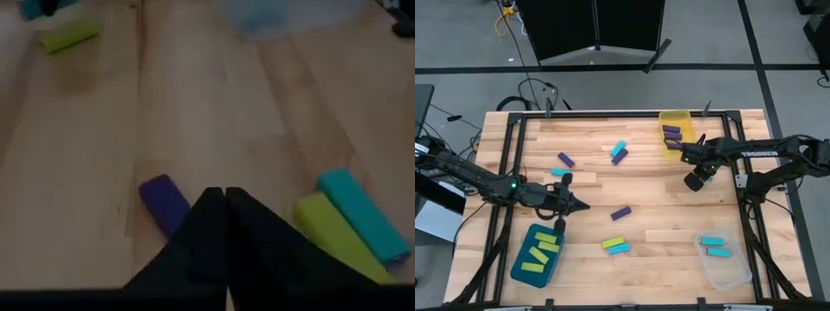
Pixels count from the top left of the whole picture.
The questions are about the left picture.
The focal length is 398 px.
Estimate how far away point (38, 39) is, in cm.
46.3
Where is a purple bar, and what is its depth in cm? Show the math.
Pixel: (163, 203)
Edges: (150, 214), (182, 192)
Size in pixels = sqrt((182 - 150)^2 + (214 - 192)^2) = 39 px
Physical size: about 2.7 cm
Depth = focal length * physical size / size in pixels = 398 * 2.7 / 39 = 27.6 cm
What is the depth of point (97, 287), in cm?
24.6
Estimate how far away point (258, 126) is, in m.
0.359
